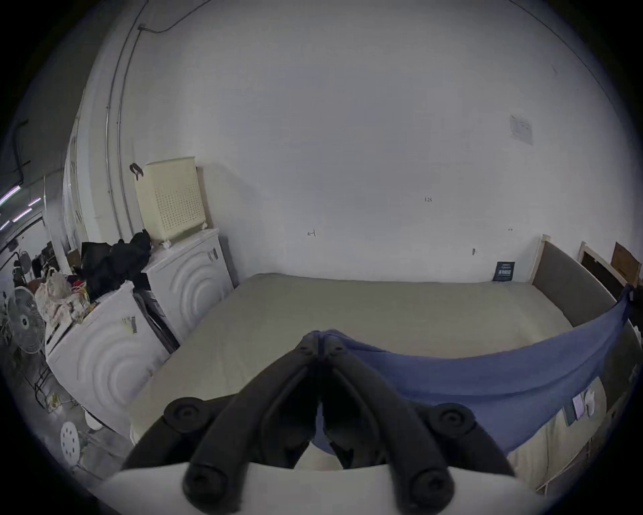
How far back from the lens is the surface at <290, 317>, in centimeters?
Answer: Approximately 82.2 cm.
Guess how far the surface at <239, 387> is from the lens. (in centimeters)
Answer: Approximately 49.9 cm.
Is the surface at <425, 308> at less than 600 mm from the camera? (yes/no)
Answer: No.
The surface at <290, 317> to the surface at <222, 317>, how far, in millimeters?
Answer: Approximately 348 mm.
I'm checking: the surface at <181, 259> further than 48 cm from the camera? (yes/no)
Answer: Yes.
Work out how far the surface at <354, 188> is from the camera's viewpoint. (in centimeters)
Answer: Approximately 92.0 cm.
